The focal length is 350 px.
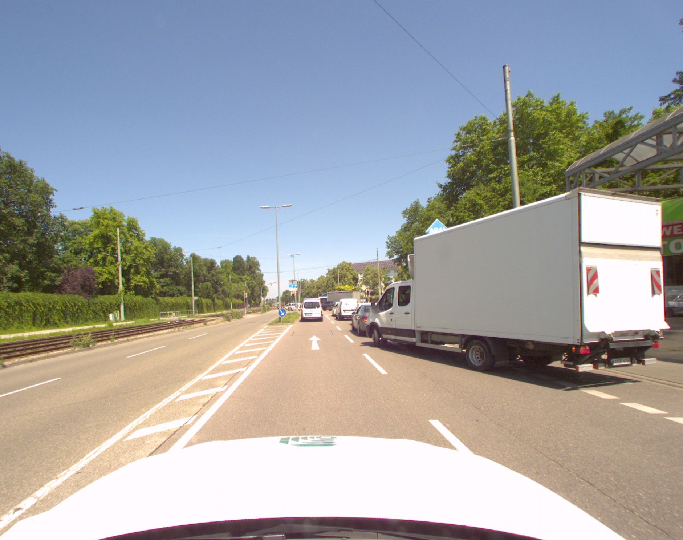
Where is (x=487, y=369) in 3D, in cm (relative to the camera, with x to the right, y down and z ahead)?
(319, 219, 803)

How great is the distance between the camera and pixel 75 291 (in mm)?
30300

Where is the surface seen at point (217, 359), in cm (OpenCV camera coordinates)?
(-341, 242, 913)

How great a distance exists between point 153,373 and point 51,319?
27081 mm

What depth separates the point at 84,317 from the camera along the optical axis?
30632mm

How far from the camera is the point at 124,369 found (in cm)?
795

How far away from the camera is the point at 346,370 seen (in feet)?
25.3

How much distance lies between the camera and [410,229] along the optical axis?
62.1 meters

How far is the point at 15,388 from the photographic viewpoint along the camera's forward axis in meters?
6.14

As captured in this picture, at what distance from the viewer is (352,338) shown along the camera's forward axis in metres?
14.9

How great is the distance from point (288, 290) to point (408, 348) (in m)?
38.3

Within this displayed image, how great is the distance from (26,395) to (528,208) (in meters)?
9.83

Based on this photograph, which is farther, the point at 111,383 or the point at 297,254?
the point at 297,254

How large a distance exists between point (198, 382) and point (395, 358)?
16.9 feet

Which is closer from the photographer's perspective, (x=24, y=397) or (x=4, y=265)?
(x=24, y=397)

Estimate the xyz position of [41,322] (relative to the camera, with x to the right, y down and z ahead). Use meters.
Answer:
(-23.74, 4.03, 25.09)

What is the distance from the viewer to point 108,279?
138 ft

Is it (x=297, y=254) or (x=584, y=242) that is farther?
(x=297, y=254)

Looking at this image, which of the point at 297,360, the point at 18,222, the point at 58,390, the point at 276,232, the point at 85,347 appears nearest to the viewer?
the point at 58,390

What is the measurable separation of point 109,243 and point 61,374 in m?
44.3

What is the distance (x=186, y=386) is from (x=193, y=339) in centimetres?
1042

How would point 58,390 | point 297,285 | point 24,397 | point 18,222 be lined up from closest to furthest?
point 24,397, point 58,390, point 18,222, point 297,285

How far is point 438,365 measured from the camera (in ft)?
27.9
